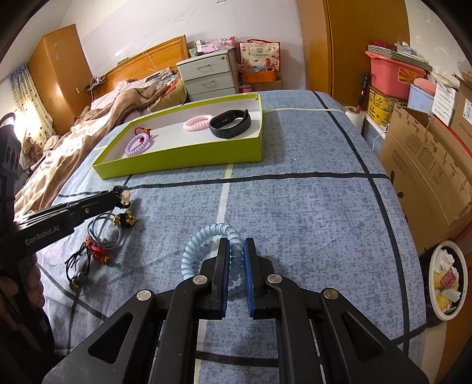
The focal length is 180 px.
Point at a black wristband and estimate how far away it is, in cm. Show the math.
Location: (218, 122)
Endpoints: (210, 131), (250, 117)
Apparent span = sqrt((250 - 210)^2 + (131 - 117)^2) = 42 px
Real span: about 5.9 cm
Depth = focal length * real span / apparent span = 180 * 5.9 / 42 = 25.3 cm
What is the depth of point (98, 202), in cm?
14.0
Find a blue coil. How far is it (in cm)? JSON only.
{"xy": [215, 229], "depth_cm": 13.9}
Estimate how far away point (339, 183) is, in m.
0.157
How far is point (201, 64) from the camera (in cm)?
101.9
